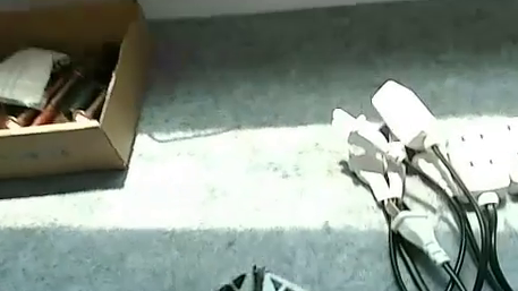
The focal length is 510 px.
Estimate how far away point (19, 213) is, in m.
0.343
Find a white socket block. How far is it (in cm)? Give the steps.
Pixel: (402, 111)
Opposite edges: (379, 88), (427, 136)
Span in the image = sqrt((427 - 379)^2 + (136 - 88)^2) = 68 px
Actual span ≈ 4.3 cm
Depth = focal length * actual span / span in the image = 510 * 4.3 / 68 = 32.2 cm
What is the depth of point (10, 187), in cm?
35.7
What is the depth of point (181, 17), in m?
0.427
